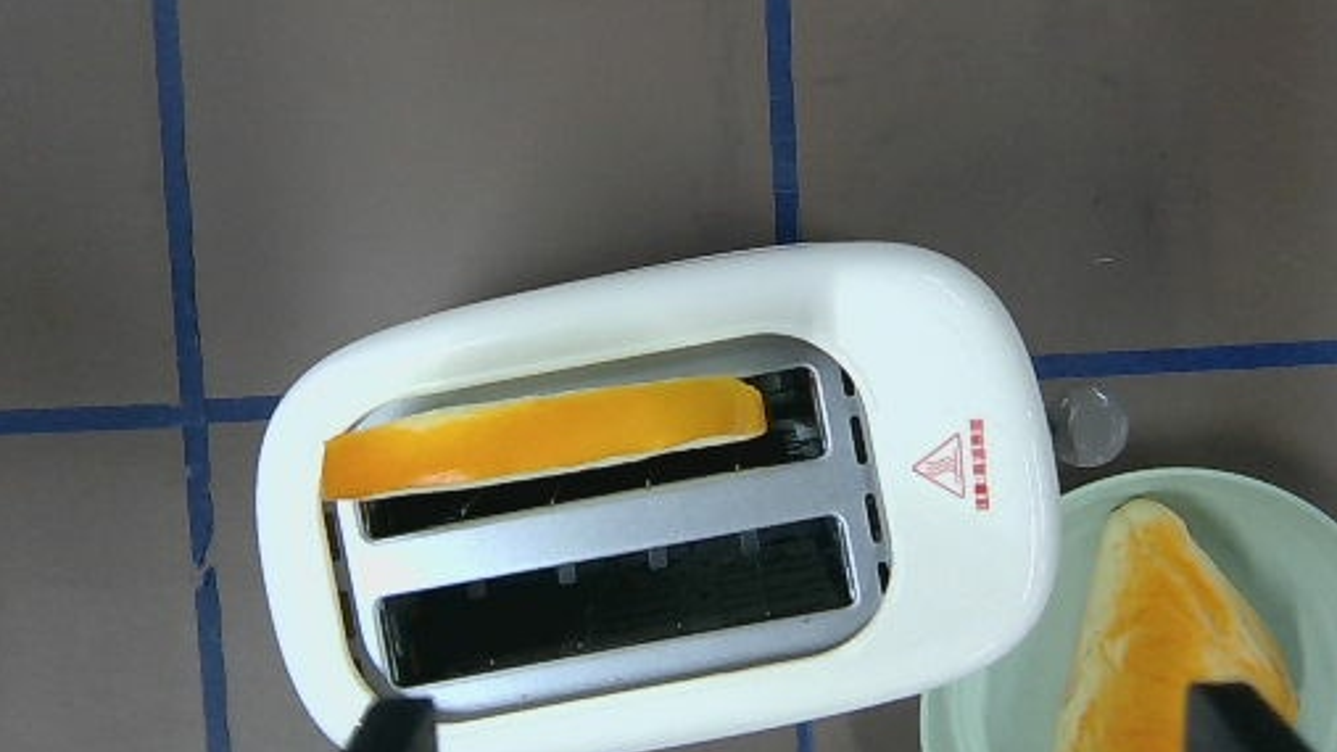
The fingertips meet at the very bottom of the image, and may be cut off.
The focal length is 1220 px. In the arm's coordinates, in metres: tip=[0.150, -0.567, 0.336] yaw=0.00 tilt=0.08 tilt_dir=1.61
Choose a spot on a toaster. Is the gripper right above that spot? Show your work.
Toaster: pixel (655, 510)
Going straight down, the gripper lands at: (761, 479)
Gap right in the image ≈ -0.029 m
Gap up in the image ≈ -0.008 m
Image right, in the arm's axes = (cos(yaw), sin(yaw)) = (cos(0.00), sin(0.00)) = (1.000, 0.000)
Image up, in the arm's axes = (-sin(yaw), cos(yaw)) = (0.000, 1.000)
Move = gap right × image right + gap up × image up = -0.029 × (1.000, 0.000) + (-0.008) × (0.000, 1.000) = (-0.029, -0.008) m
Goal = tip + move = (0.150, -0.567) + (-0.029, -0.008) = (0.121, -0.575) m
Length of the move = √((-0.029)² + (-0.008)²) = 0.030 m
Lined up (within 0.02 m)? 0.030 ≥ 0.02, so no
